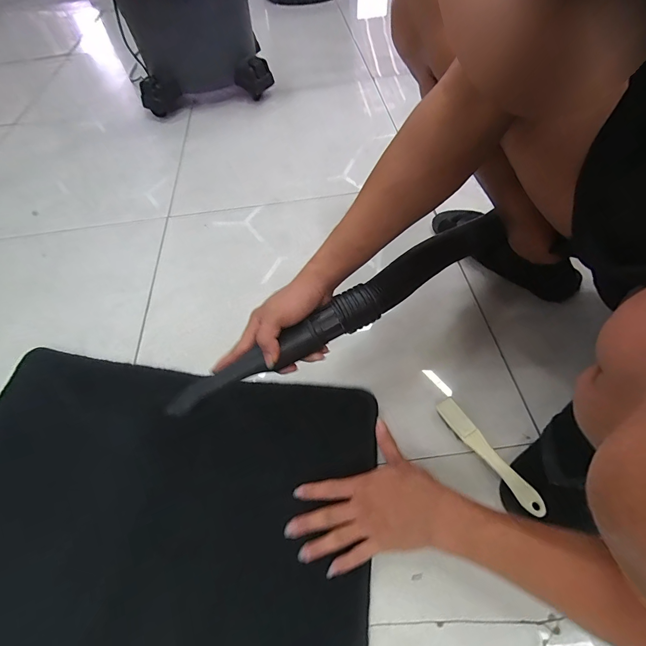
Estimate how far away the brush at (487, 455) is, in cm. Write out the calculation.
Opposite edges: (440, 402), (544, 516)
Real size across the view ≈ 20.1 cm
Apparent size = √((544 - 440)² + (516 - 402)²) = 154 px
Focal length ≈ 340 px
Depth = focal length × real size / apparent size = 340 × 20.1 / 154 = 44.4 cm
